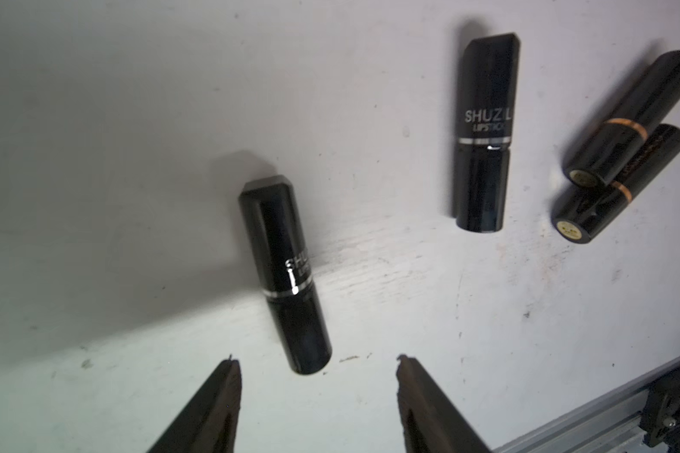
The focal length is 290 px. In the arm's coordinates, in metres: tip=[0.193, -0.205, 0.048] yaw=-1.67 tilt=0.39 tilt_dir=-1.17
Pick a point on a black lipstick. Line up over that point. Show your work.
Black lipstick: at (488, 65)
Spot straight below the gripper: (304, 331)
Gap right in the image ≈ 0.076 m
Gap up in the image ≈ 0.093 m
Image right, in the arm's axes = (cos(yaw), sin(yaw)) = (cos(-1.67), sin(-1.67)) = (-0.099, -0.995)
Image up, in the arm's axes = (-sin(yaw), cos(yaw)) = (0.995, -0.099)
Move = gap right * image right + gap up * image up = 0.076 * (-0.099, -0.995) + 0.093 * (0.995, -0.099) = (0.085, -0.085) m
New position = tip + move = (0.193, -0.205) + (0.085, -0.085) = (0.278, -0.290) m
Distance to move = sqrt(0.085^2 + (-0.085)^2) = 0.120 m
Already lined up (within 0.02 m)? 0.120 >= 0.02, so no
